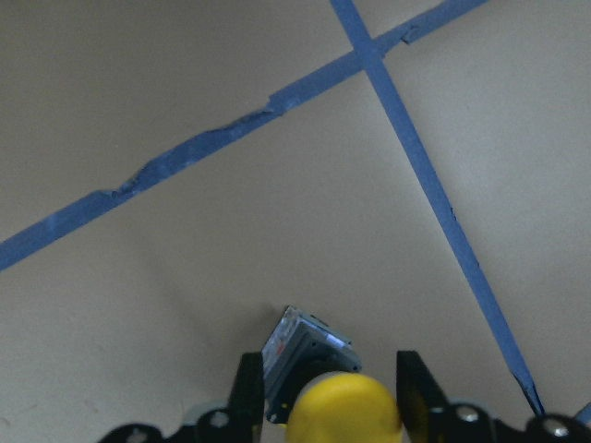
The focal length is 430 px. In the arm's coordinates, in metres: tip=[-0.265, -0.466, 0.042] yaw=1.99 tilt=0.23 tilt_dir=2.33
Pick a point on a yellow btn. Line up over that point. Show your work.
Yellow btn: at (343, 412)
Spot straight below the gripper: (328, 376)
Error right in the picture ≈ -0.003 m
Error up in the picture ≈ -0.002 m
Picture right, in the arm's axes = (cos(yaw), sin(yaw)) = (cos(1.99), sin(1.99)) = (-0.407, 0.913)
Picture up, in the arm's axes = (-sin(yaw), cos(yaw)) = (-0.913, -0.407)
Move = error right × picture right + error up × picture up = -0.003 × (-0.407, 0.913) + (-0.002) × (-0.913, -0.407) = (0.003, -0.002) m
Goal = tip + move = (-0.265, -0.466) + (0.003, -0.002) = (-0.262, -0.468) m
Length of the move = √(0.003² + (-0.002)²) = 0.004 m
Lined up before the move (within 0.02 m)? 0.004 < 0.02, so yes
